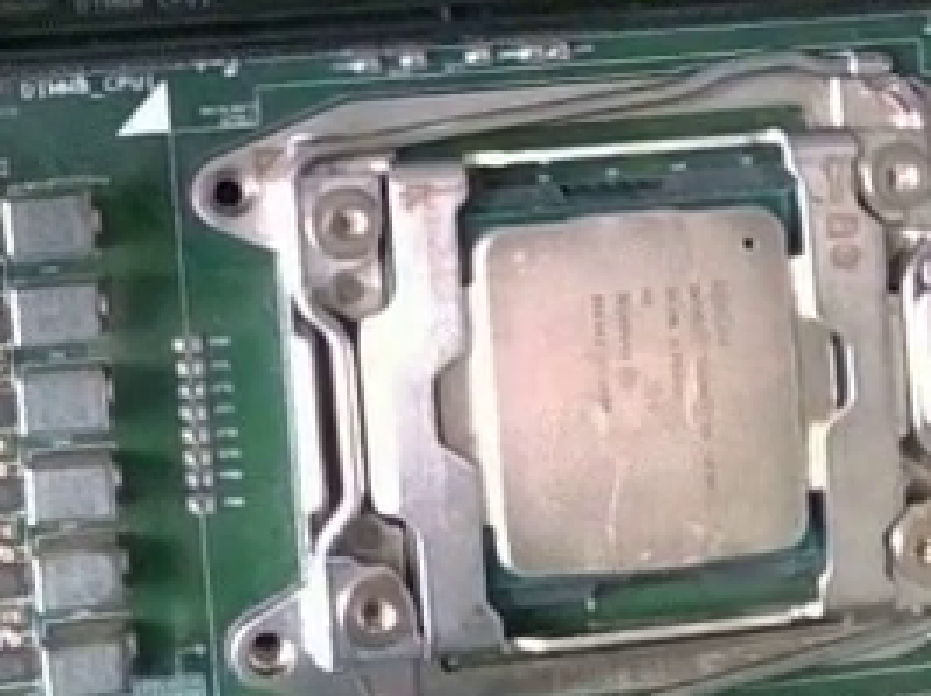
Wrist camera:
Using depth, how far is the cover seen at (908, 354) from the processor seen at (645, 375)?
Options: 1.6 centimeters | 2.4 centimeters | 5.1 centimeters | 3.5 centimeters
3.5 centimeters

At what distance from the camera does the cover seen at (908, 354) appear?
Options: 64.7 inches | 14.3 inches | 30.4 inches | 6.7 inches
6.7 inches

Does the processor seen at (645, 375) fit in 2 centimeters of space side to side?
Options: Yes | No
No

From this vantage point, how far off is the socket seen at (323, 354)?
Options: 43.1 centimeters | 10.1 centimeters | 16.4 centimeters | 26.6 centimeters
16.4 centimeters

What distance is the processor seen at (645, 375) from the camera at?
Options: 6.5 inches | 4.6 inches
6.5 inches

